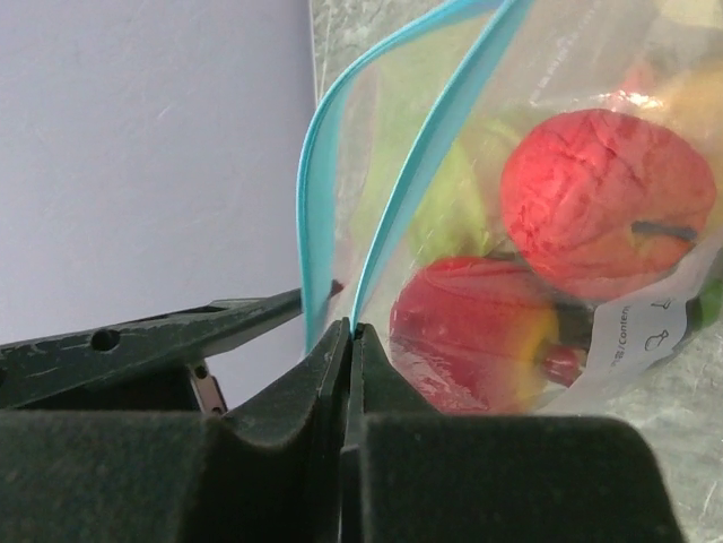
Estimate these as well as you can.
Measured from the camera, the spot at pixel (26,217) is 52.6 cm away.
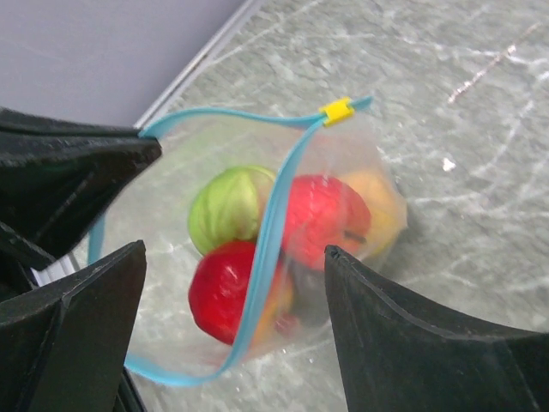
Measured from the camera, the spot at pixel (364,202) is 27.8 cm away.
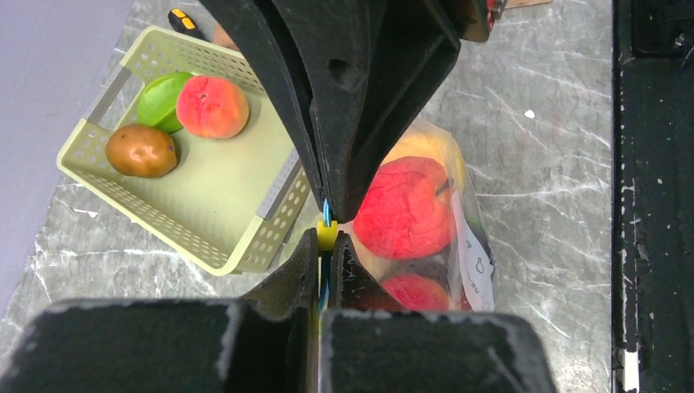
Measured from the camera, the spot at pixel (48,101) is 50.7 cm away.
